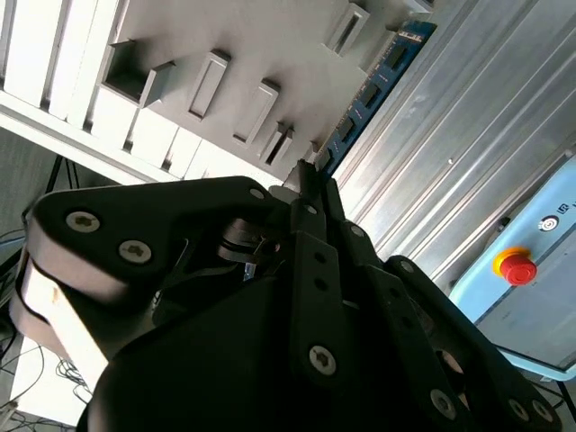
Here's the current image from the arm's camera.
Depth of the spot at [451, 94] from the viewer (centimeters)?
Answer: The spot at [451, 94] lies at roughly 31.2 cm from the camera.
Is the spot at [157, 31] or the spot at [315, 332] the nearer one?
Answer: Between the spot at [157, 31] and the spot at [315, 332], the lens is nearest to the spot at [315, 332].
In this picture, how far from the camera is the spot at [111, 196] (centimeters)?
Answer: The camera depth at the spot at [111, 196] is 8.6 cm.
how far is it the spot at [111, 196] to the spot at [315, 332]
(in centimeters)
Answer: As the crow flies, the spot at [111, 196] to the spot at [315, 332] is 5.8 cm.
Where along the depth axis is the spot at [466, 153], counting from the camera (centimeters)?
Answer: Measured from the camera, the spot at [466, 153] is 34.0 cm away.
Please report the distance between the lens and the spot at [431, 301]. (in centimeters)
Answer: The distance between the camera and the spot at [431, 301] comes out to 11.1 cm.
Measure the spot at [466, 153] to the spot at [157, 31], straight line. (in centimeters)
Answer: From the spot at [466, 153] to the spot at [157, 31] it is 29.7 cm.
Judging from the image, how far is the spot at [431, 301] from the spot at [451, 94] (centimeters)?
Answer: The distance separating the spot at [431, 301] and the spot at [451, 94] is roughly 26.1 cm.
